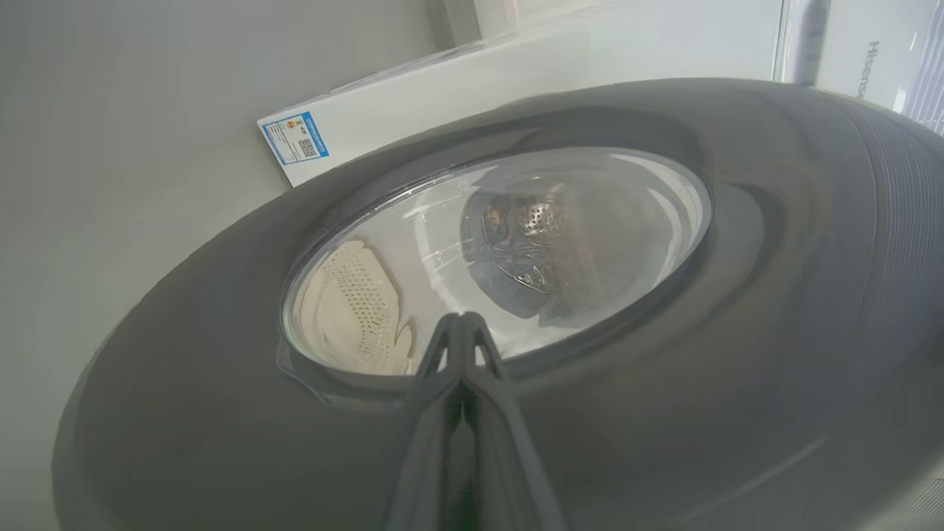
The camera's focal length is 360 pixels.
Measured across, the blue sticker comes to 6.9 centimetres.
